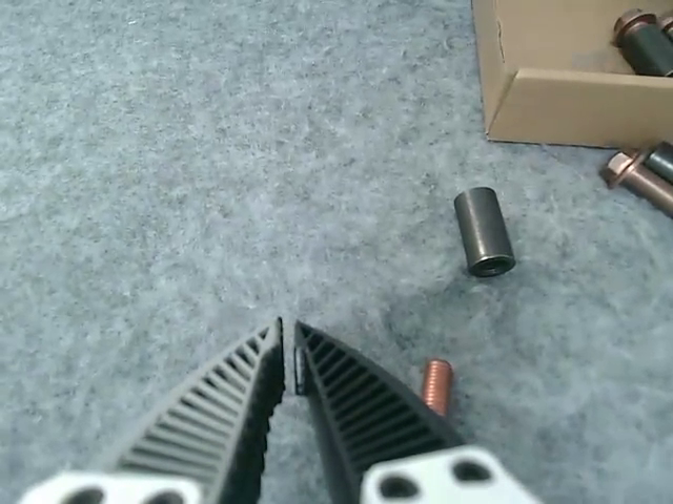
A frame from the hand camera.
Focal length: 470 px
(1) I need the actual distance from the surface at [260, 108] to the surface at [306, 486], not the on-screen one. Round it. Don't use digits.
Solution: fourteen centimetres
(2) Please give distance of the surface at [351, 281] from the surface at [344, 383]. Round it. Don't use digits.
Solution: seven centimetres
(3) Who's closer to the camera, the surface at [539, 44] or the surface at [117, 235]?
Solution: the surface at [117, 235]
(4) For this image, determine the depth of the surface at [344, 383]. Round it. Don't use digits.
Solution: ten centimetres
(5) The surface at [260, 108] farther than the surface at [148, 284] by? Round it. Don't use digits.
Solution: three centimetres
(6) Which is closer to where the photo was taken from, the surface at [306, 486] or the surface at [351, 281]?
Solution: the surface at [306, 486]
